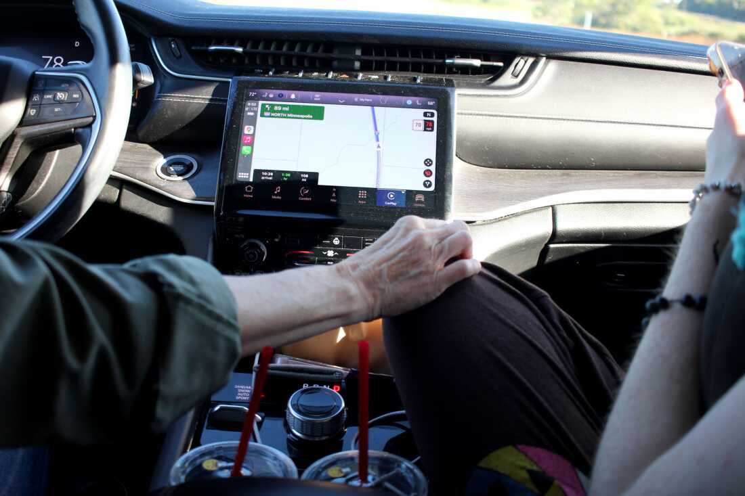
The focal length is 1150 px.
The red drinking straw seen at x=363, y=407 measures 8 millimetres across.
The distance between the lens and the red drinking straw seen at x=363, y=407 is 920 millimetres.
